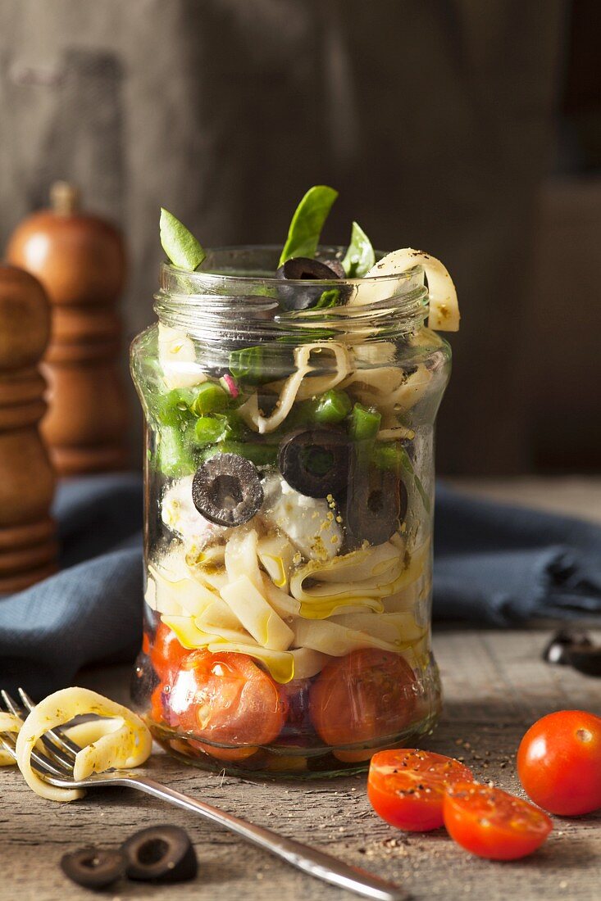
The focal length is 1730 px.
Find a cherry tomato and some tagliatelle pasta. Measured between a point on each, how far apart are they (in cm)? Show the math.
Cherry tomato: pixel (227, 703), depth ≈ 45.8 cm
Tagliatelle pasta: pixel (97, 736), depth ≈ 48.2 cm
Difference in the image plane ≈ 4.0 cm
Depth difference = 48.2 − 45.8 = 2.4 cm
Straight-line distance = √(difference in the image plane² + depth difference²) = √(4.0² + 2.4²) = 4.7 cm
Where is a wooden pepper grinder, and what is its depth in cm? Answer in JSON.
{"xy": [78, 331], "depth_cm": 69.0}
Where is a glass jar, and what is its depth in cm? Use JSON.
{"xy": [287, 513], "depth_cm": 44.8}
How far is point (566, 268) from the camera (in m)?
0.941
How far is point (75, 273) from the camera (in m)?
0.684
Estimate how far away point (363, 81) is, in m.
0.809
